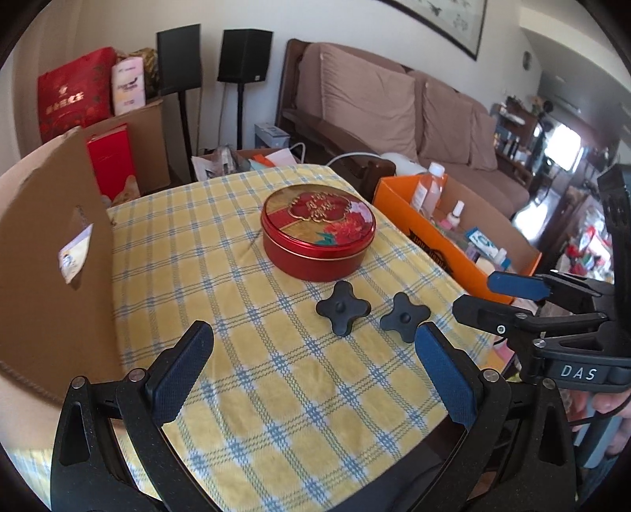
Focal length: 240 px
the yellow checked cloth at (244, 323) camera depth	19 cm
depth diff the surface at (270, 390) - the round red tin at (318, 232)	-6 cm
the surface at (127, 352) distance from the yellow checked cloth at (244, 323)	11 cm
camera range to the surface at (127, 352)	14 cm
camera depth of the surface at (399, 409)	14 cm
